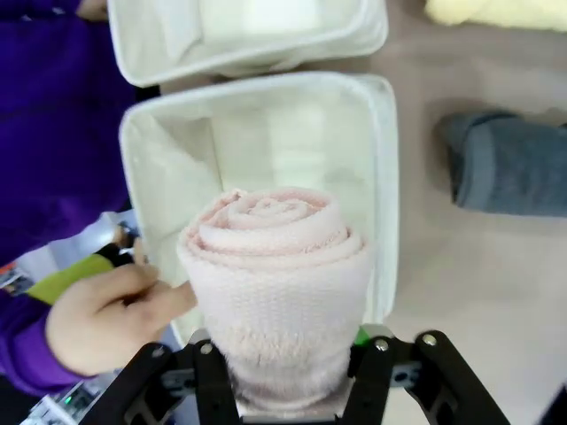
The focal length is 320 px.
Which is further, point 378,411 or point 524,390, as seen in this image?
point 524,390

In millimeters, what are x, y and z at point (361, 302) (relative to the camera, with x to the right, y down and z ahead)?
(26, 28, 102)

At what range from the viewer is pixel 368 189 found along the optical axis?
0.325 meters

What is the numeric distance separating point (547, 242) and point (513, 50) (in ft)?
0.673

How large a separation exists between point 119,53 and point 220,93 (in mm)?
127

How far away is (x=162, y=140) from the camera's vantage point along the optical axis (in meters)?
0.296

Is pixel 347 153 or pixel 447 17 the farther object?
pixel 347 153

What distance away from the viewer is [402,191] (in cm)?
31.6

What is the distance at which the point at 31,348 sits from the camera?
204mm

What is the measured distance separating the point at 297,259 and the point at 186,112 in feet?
0.757

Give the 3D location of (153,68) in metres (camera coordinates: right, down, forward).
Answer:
(-0.125, -0.145, 0.272)

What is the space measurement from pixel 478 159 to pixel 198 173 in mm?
271

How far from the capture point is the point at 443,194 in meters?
0.300

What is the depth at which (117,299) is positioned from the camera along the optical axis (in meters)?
0.213

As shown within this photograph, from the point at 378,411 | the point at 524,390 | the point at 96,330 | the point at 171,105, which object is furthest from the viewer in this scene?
the point at 524,390

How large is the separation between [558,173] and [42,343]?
1.457 ft

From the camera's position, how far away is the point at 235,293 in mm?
91

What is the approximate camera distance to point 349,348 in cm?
10.8

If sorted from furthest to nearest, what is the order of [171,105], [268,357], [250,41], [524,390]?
[524,390] > [250,41] > [171,105] > [268,357]

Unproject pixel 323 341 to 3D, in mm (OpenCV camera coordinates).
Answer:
(13, 40, 98)

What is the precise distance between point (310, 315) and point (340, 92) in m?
0.143

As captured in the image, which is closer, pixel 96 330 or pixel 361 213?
pixel 96 330

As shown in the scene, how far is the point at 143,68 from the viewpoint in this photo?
0.854 feet
